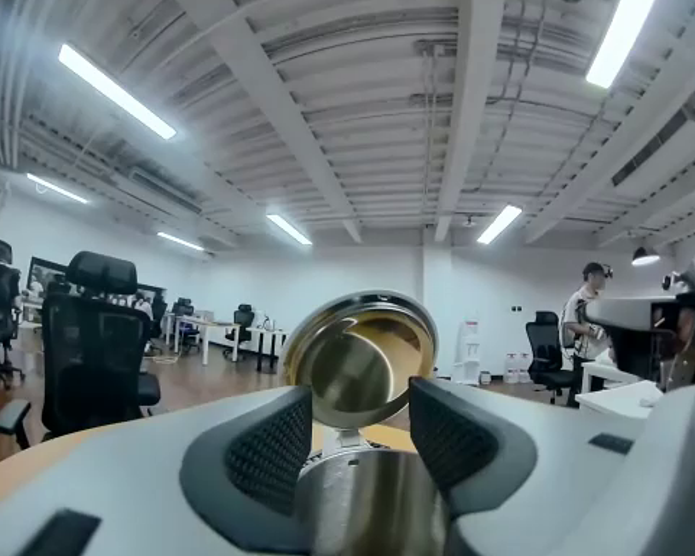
<question>Need the farther of the point at (451, 353) and the point at (236, 275) from the camera.
(A) the point at (451, 353)
(B) the point at (236, 275)</question>
<answer>B</answer>
<question>What's the z-distance of the point at (429, 262) from the camera?
(A) 3.77 metres
(B) 6.67 metres
(C) 11.79 metres</question>
<answer>A</answer>
<question>Work out how far the point at (557, 259) is from the camera's viewpoint.
(A) 1.89 metres
(B) 0.64 metres
(C) 3.26 metres
(D) 1.10 metres</question>
<answer>C</answer>
<question>Check whether the distance from the camera to the point at (236, 347) exceeds 7 metres.
(A) Yes
(B) No</question>
<answer>B</answer>
<question>What's the camera's distance to the point at (159, 224)?
(A) 6.65 metres
(B) 1.87 metres
(C) 3.53 metres</question>
<answer>C</answer>
<question>depth of the point at (269, 204)
(A) 3.51 metres
(B) 7.16 metres
(C) 1.72 metres</question>
<answer>A</answer>
